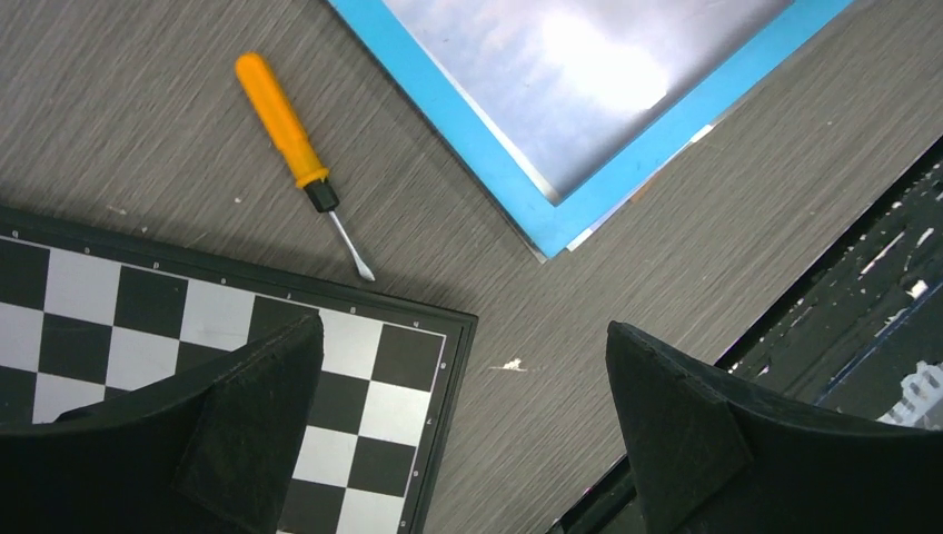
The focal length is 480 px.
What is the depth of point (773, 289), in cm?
30.1
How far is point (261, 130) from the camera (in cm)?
26.5
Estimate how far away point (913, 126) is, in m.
0.28
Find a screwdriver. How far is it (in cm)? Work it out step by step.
Location: (254, 71)
Edge pixels: (242, 54), (370, 280)
Size in the image = √((370 - 242)² + (280 - 54)²) = 260 px
Real size ≈ 13.4 cm
Distance = focal length · real size / size in the image = 480 · 13.4 / 260 = 24.7 cm
